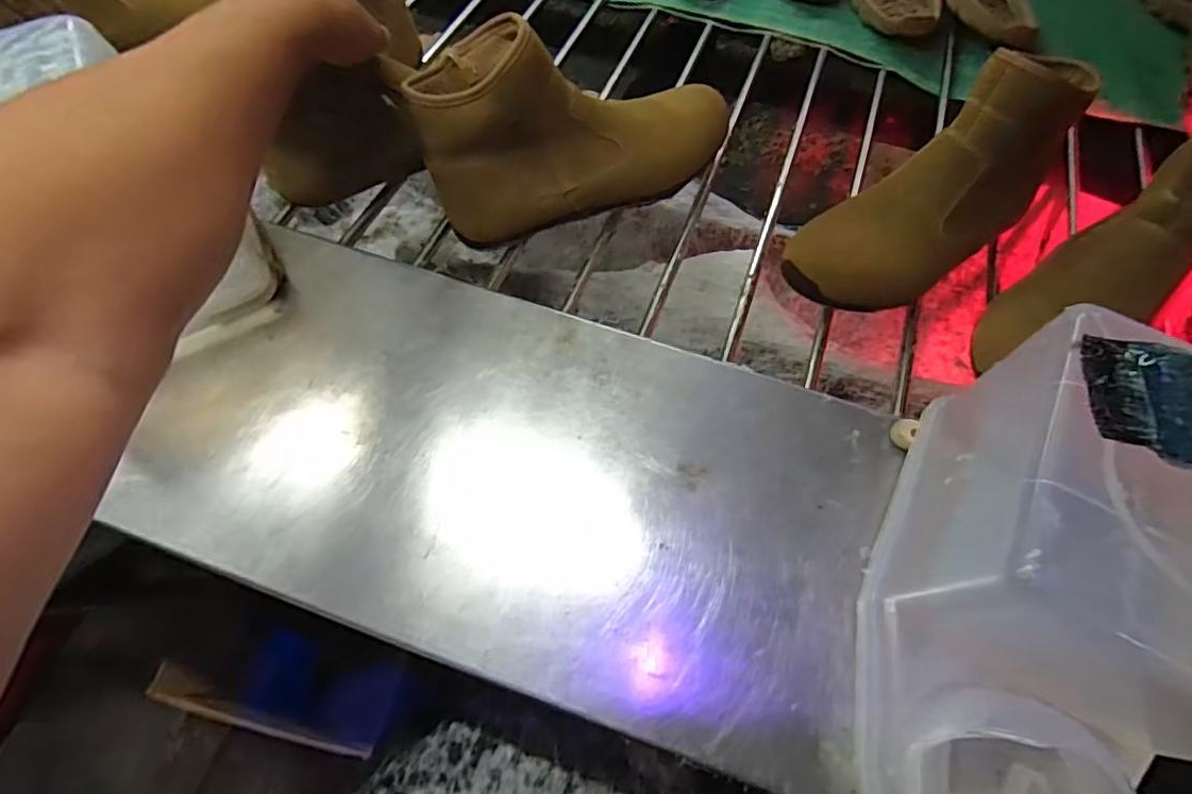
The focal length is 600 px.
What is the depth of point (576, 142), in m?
0.462
